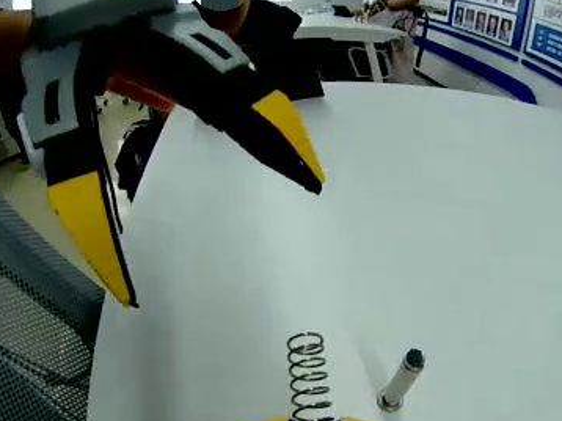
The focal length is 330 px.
Find out if the surface at <209, 413> is farther than 0.4 metres from the camera no
Quick one: how much further out is the surface at <481, 43> than the surface at <228, 410>? In meters, please. 2.323 metres
Where in the image can you see the spring? <308, 396>
